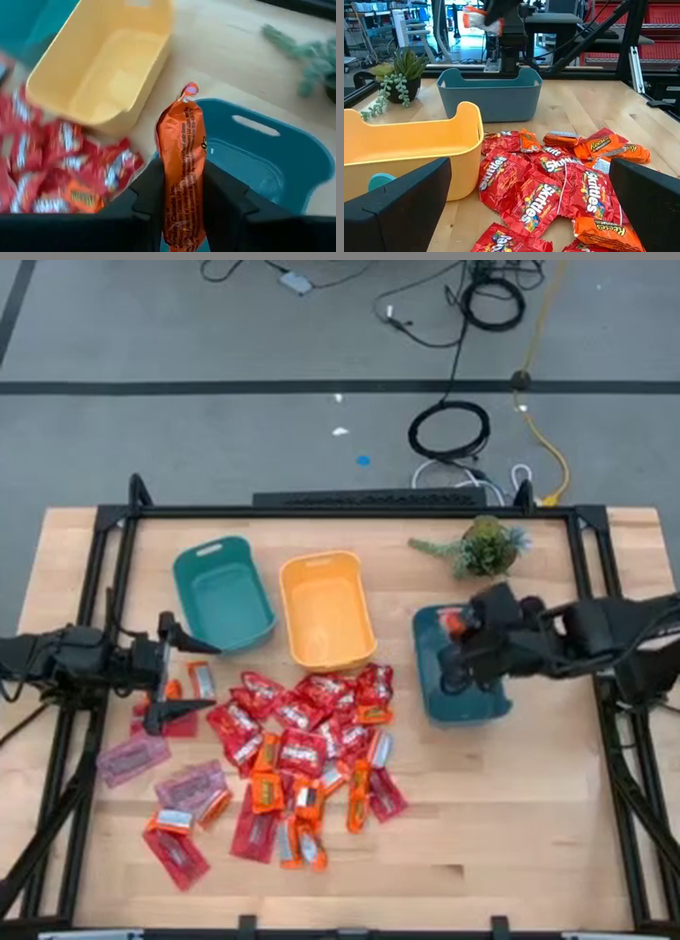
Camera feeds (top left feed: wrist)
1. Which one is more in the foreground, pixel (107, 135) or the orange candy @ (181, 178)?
The orange candy @ (181, 178)
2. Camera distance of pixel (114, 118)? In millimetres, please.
~252 millimetres
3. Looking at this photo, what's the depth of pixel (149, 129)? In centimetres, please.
~31.9 centimetres
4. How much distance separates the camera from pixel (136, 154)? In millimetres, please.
~292 millimetres
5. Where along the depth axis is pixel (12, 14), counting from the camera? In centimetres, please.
~39.5 centimetres
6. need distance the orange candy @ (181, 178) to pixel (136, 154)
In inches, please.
~8.2 inches
